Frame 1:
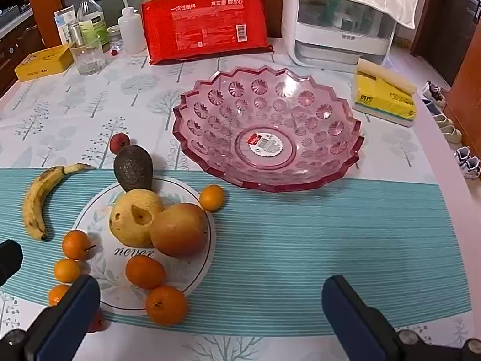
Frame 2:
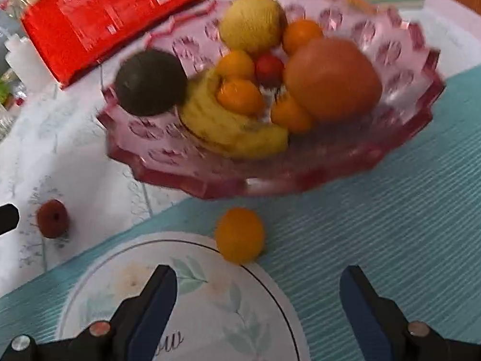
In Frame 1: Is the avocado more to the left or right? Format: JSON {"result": "left"}
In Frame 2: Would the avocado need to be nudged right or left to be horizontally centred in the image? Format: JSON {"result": "right"}
